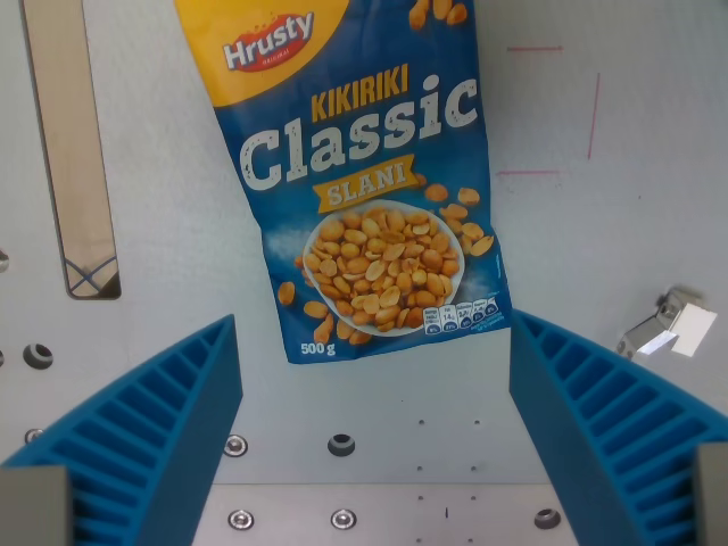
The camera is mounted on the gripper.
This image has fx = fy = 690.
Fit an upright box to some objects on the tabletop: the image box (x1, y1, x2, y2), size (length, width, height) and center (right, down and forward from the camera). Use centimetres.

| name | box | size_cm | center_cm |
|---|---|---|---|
| small metal bracket | [617, 288, 717, 359] | [5.5, 3.2, 1.8] | [18.5, 3.6, 42.4] |

